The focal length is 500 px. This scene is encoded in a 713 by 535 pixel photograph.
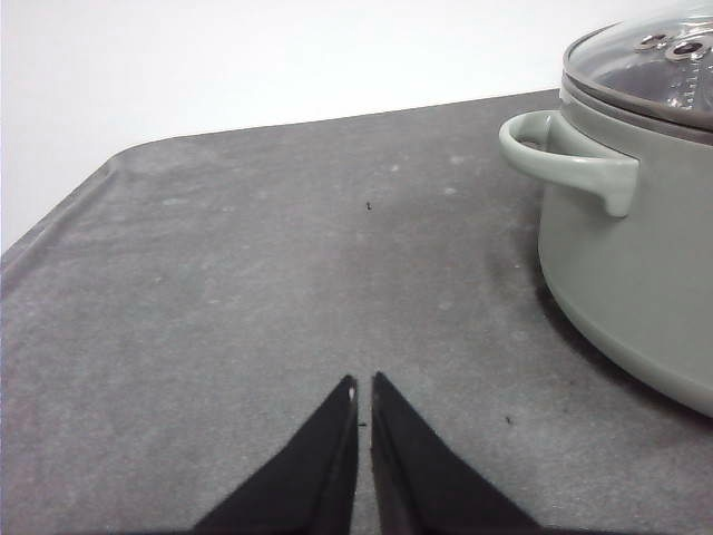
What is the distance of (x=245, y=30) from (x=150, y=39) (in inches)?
4.98

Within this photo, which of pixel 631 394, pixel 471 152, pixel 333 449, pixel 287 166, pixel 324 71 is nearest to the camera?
pixel 333 449

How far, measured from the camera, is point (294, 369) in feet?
0.995

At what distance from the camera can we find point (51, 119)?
71.8 centimetres

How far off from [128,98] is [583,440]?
715 mm

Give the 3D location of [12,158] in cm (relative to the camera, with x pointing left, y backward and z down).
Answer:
(51.7, -73.3, -15.6)

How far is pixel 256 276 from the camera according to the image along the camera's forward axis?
0.395 m

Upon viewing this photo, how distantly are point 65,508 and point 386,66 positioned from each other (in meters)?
0.620

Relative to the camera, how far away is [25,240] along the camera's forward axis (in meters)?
0.499

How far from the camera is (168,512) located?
234mm

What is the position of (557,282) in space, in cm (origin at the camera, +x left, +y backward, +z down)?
(-10.1, -27.5, 0.9)

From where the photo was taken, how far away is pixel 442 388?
0.276 meters

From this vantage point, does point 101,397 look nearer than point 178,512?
No

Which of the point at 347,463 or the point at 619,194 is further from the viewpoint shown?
the point at 619,194

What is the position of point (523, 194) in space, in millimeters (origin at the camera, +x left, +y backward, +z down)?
(-137, -455, -65)

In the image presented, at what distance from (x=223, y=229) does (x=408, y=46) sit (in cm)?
38.3

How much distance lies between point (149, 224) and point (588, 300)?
1.356 ft

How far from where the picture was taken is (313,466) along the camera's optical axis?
84mm

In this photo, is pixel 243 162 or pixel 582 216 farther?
pixel 243 162

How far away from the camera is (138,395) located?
11.86 inches

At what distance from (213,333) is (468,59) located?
53.4 centimetres

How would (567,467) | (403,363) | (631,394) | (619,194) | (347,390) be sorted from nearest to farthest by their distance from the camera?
(347,390) < (619,194) < (567,467) < (631,394) < (403,363)

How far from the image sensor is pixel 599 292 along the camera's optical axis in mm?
238
